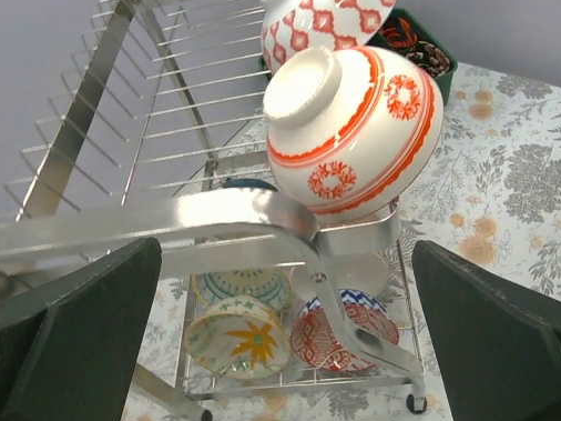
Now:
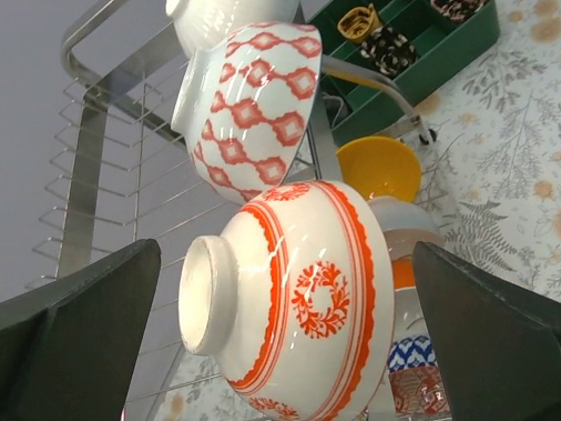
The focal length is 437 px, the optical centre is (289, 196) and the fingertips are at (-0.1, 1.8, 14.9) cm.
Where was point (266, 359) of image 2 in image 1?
[355, 124]
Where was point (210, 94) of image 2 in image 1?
out of view
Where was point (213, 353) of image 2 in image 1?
[291, 128]
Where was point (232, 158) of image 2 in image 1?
[320, 26]
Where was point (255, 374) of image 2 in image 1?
[337, 139]
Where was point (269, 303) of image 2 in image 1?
[367, 88]
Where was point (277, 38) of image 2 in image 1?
out of view
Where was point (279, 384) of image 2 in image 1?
[358, 146]
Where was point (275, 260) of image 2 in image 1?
[374, 68]
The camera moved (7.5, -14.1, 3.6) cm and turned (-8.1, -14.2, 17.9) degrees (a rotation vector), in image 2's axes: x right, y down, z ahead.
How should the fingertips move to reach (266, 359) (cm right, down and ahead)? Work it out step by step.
Match in image 1: (355, 124)
Lens distortion: small
Corrected for the turn = (355, 124) rotated by (8.1, 14.2, -17.9) degrees = (437, 15)
Parallax in y = 15 - 359 = -344 px
Pixels from centre = 15 - 196 = -181 px
Depth = (focal length · move down - pixels from centre · move ahead) / parallax = (437 · (-14.1) - (-181) · 3.6) / (-344) = (-6161.7 - (-651.6)) / (-344) = -5510.1 / (-344) = 16.0 cm
Right of the camera = (x - centre x) · depth / focal length = (266 - 289) · 16.0 / 437 = -0.8 cm
Down from the camera = (y - centre y) · depth / focal length = (359 - 196) · 16.0 / 437 = 6.0 cm
From the fingertips = (right, down, depth) - fingertips = (-0.8, 6.0, 16.0) - (-0.1, 1.8, 14.9) = (-0.7, 4.2, 1.1) cm
Is that point where the fingertips would close? no
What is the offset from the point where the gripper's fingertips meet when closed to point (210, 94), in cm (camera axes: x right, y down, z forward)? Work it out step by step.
Match in image 1: out of view, so can't triangulate
Estimated depth ≈ 22.2 cm
Right of the camera = (x - centre x) · depth / focal length = (210 - 289) · 22.2 / 437 = -4.0 cm
Down from the camera = (y - centre y) · depth / focal length = (94 - 196) · 22.2 / 437 = -5.2 cm
From the fingertips = (right, down, depth) - fingertips = (-4.0, -5.2, 22.2) - (-0.1, 1.8, 14.9) = (-3.9, -7.0, 7.3) cm
Is that point where the fingertips would close? no
